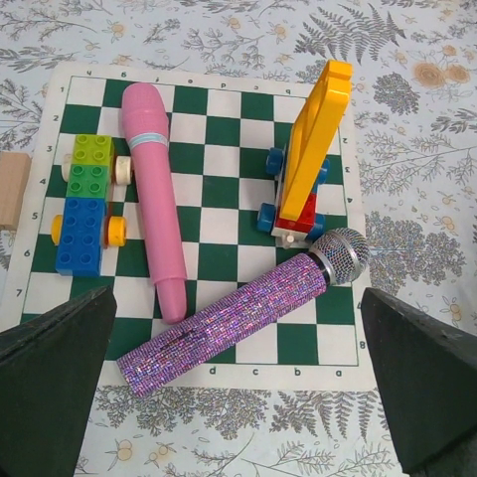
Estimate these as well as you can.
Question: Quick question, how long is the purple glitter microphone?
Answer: 229 mm

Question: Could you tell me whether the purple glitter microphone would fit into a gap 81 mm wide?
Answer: Yes

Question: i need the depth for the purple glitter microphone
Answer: 334 mm

